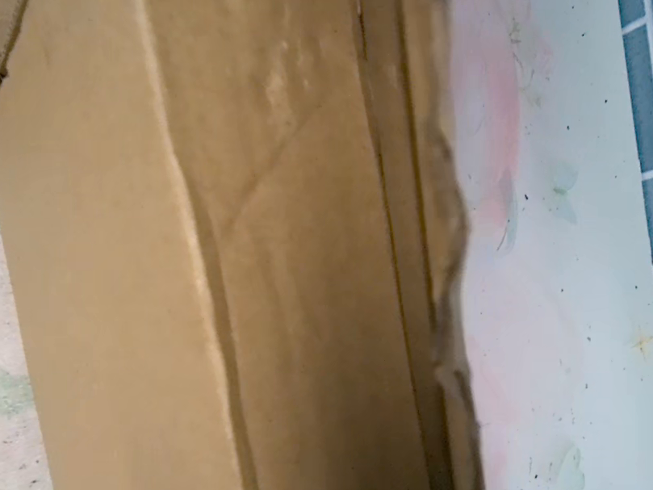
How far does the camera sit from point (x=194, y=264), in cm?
8.4
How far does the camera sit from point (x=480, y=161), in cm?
37.2
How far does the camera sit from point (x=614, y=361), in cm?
42.1
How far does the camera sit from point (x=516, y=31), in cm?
41.0
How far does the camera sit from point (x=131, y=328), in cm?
10.9
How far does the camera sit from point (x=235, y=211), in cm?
8.8
